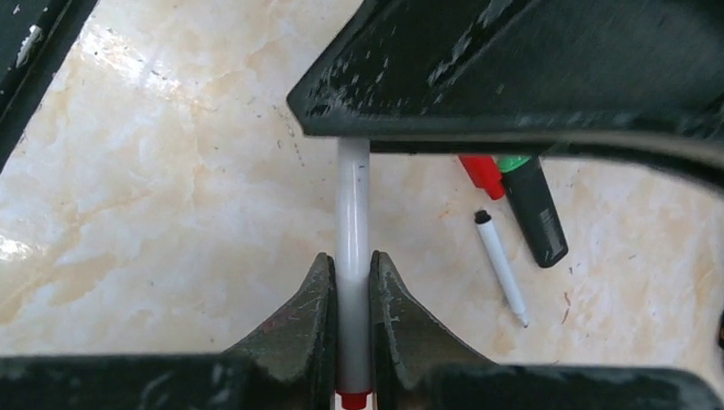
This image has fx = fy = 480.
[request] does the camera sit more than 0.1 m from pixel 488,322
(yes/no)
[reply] yes
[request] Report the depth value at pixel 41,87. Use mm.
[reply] From the lens, pixel 41,87 is about 190 mm away.
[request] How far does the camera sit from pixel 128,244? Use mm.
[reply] Pixel 128,244 is at a depth of 209 mm.
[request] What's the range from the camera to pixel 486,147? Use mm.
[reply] Pixel 486,147 appears at a camera distance of 122 mm.
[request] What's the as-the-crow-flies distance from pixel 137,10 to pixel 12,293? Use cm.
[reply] From pixel 137,10 to pixel 12,293 it is 12.6 cm.
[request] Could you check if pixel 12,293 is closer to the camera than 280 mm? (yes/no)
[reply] yes
